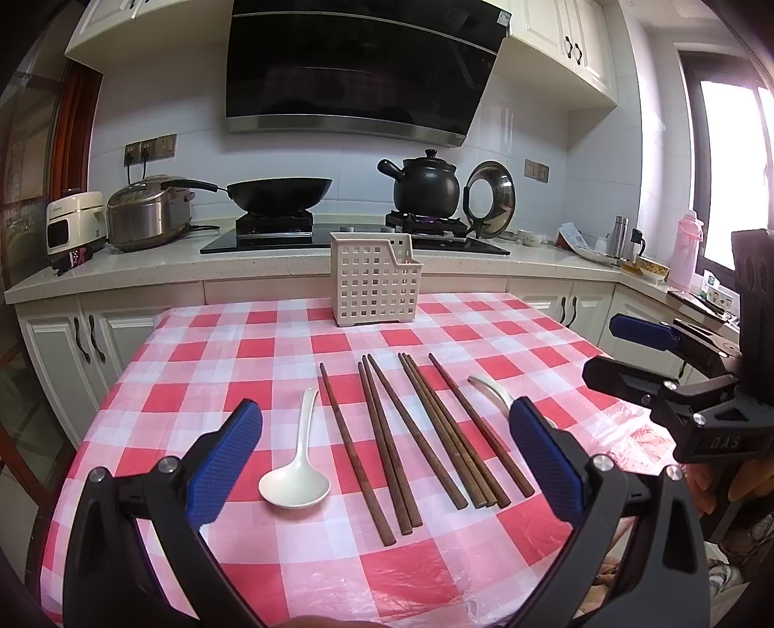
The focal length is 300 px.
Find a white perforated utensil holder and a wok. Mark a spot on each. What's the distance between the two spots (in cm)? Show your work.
White perforated utensil holder: at (375, 271), depth ≈ 48.0 cm
Wok: at (267, 197), depth ≈ 67.4 cm
Offset in the image plane ≈ 36.7 cm
Depth offset = 67.4 - 48.0 = 19.4 cm
Straight-line distance = √(offset in the image plane² + depth offset²) = √(36.7² + 19.4²) = 41.5 cm
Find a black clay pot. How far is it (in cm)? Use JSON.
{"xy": [425, 188], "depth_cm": 81.3}
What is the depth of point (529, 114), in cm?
112.4
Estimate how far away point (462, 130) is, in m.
0.985
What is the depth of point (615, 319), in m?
0.184
